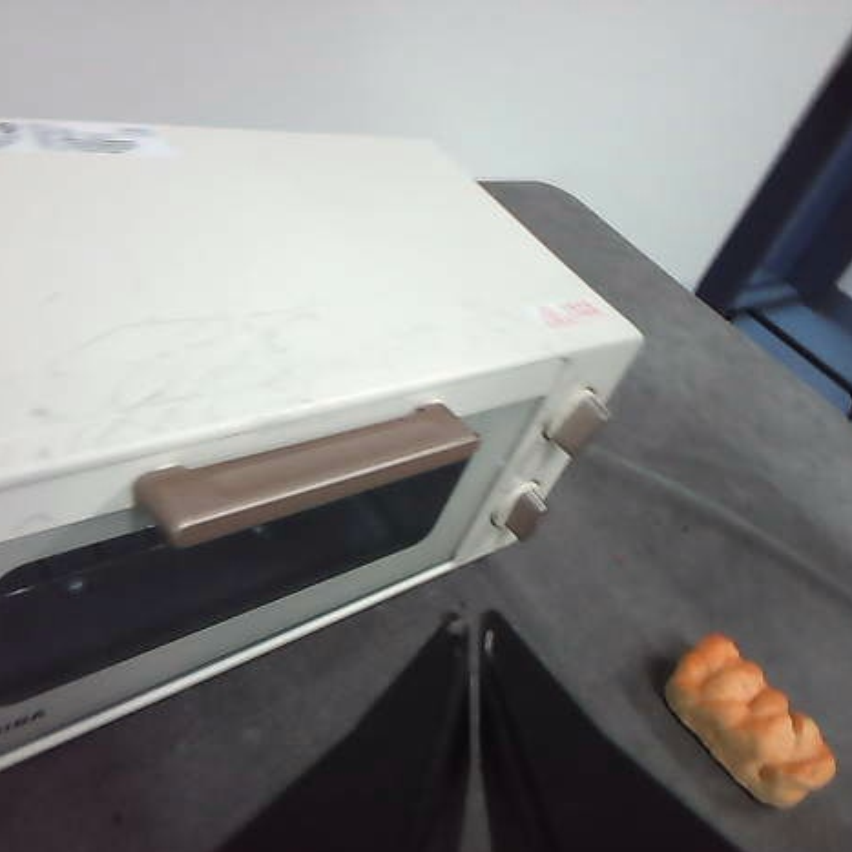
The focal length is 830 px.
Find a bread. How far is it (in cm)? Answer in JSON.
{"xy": [747, 719], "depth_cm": 49.9}
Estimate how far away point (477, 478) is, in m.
0.455
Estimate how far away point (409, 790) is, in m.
0.075
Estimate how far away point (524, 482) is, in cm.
49.5
